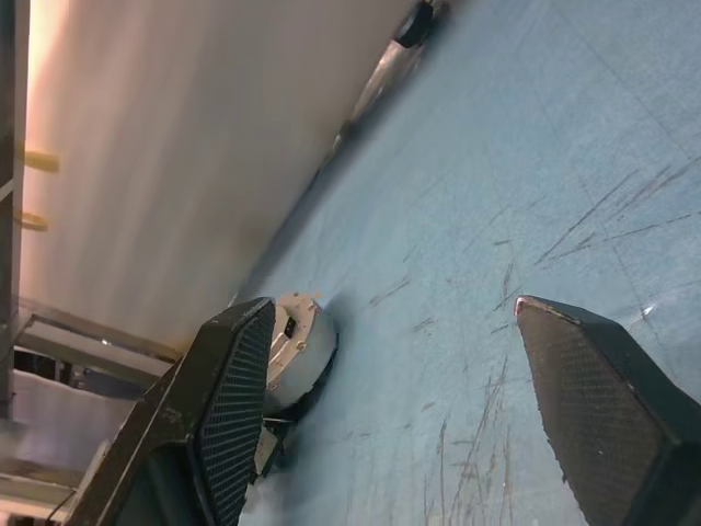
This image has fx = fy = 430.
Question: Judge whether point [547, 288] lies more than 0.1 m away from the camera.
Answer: Yes.

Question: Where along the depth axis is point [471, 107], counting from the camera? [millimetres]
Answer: 304 mm.

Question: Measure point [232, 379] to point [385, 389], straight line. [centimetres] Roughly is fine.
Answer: 18 cm.

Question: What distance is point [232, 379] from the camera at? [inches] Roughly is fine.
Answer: 3 in.

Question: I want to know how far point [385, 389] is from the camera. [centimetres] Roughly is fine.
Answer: 25 cm.

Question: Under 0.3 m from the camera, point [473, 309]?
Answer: Yes.

